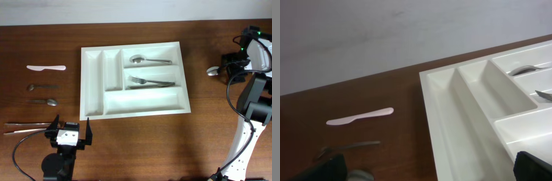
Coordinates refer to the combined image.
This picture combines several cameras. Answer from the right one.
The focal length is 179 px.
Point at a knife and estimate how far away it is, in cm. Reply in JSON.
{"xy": [360, 117], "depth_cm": 42.3}
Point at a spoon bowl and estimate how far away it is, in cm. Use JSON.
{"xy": [360, 176], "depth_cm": 28.2}
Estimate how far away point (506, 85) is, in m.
0.36
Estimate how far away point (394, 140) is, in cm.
34.2
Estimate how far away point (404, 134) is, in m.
0.35
